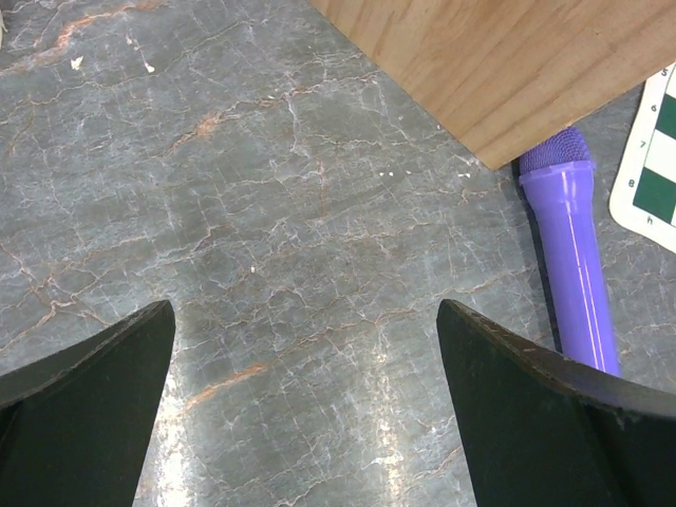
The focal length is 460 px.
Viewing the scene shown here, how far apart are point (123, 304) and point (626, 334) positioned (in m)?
0.36

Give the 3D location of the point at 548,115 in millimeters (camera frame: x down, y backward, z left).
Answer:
(-82, -280, -125)

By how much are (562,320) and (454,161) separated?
13.7 cm

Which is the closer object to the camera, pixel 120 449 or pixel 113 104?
pixel 120 449

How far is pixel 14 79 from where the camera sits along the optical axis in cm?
28.7

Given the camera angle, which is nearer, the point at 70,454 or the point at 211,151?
the point at 70,454

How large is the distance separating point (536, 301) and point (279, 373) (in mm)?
195

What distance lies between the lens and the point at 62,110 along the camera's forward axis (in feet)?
0.95

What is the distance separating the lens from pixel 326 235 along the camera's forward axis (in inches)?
12.52

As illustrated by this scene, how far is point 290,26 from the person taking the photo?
338 mm

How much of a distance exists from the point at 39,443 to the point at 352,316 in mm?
249

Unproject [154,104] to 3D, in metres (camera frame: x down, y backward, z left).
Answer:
(-0.102, -0.306, 0.126)

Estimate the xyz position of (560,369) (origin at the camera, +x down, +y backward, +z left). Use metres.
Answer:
(0.023, -0.093, -0.044)

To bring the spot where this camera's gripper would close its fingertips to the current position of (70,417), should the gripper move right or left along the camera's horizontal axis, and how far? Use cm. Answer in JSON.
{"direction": "left", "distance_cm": 3.8}

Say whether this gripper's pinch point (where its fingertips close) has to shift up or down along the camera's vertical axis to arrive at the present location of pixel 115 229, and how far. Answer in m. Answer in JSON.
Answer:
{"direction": "up", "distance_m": 0.034}

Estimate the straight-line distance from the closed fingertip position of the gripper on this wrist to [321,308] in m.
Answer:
0.16

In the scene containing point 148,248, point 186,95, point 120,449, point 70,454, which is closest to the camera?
point 70,454

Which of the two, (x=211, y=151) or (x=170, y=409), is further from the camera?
(x=211, y=151)

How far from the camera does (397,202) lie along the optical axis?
1.096ft

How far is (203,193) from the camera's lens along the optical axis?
303 mm

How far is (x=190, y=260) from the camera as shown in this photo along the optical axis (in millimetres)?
295

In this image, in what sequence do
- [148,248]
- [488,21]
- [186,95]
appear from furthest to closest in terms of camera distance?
1. [186,95]
2. [148,248]
3. [488,21]

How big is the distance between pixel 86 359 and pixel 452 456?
0.28 m

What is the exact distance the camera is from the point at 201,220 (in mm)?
300

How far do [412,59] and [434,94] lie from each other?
0.097 ft

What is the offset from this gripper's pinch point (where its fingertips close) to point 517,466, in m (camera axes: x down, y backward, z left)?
(0.025, 0.053, -0.048)

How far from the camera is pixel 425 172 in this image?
34.3 cm
